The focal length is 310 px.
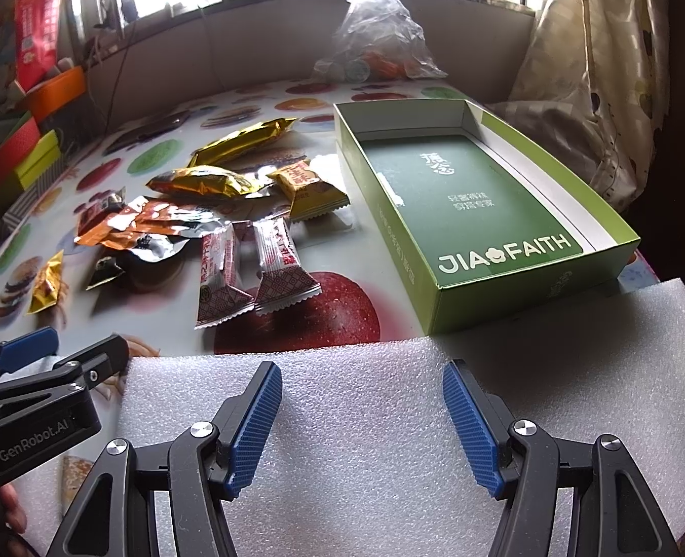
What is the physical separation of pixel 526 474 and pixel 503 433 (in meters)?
0.016

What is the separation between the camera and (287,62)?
55.5 cm

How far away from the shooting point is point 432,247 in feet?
0.580

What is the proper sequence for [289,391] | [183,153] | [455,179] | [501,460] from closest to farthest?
[501,460]
[289,391]
[455,179]
[183,153]

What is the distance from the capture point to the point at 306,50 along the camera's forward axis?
1.774ft

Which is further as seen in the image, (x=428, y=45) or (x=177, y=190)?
(x=428, y=45)

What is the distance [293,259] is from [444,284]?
0.261ft

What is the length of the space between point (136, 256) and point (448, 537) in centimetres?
23.1

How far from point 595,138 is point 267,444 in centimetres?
72.0

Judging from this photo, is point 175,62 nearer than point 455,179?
No

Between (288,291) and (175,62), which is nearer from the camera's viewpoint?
(288,291)

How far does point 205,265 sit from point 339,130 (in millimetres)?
182

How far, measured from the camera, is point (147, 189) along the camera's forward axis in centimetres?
27.2

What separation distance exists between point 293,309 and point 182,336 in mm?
64

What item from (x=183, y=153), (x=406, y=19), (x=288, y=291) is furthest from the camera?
(x=406, y=19)

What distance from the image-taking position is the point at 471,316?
0.423 feet

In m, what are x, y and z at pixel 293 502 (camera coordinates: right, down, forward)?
(-0.019, 0.081, 0.092)

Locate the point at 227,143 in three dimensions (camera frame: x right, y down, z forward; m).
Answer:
(-0.114, -0.132, 0.272)

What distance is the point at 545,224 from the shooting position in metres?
0.184

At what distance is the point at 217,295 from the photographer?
151 mm

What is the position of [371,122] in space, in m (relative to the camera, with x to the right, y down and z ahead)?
(0.028, -0.160, 0.292)

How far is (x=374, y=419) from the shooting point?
0.113 m

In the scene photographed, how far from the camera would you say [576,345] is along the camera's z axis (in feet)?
0.399
